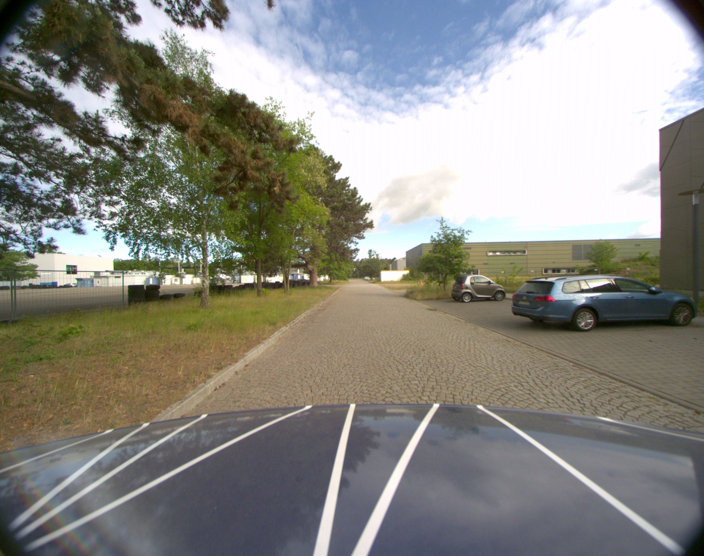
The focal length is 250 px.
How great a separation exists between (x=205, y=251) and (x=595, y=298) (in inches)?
545

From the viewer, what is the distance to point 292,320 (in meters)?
9.19

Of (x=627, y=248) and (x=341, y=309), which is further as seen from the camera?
(x=627, y=248)

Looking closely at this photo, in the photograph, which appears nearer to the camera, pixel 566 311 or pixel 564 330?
pixel 566 311

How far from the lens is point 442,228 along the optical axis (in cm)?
1784

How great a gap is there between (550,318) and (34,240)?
1475cm

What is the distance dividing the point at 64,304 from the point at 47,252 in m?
14.3

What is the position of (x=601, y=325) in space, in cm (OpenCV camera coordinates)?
(657, 118, 655)

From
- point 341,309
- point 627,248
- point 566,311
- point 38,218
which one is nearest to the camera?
point 566,311

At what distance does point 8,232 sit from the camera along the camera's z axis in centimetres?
700

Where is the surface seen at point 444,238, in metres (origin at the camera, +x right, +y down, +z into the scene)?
(6.59, -3.08, 17.90)

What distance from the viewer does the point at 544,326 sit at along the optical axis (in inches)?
314

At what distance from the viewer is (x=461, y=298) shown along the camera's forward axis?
14.0 m

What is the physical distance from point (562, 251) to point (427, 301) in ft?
245

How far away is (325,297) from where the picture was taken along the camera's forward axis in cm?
1884

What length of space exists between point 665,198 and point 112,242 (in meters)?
28.3

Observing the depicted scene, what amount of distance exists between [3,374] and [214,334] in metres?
2.91

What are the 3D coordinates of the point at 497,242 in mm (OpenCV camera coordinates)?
(40077, -10547, 68544)

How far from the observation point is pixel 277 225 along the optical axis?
1628cm

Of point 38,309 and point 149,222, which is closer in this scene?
point 149,222

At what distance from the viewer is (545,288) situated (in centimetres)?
698

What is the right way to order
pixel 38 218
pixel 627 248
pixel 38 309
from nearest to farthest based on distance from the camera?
pixel 38 218
pixel 38 309
pixel 627 248

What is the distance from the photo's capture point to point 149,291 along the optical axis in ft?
42.4
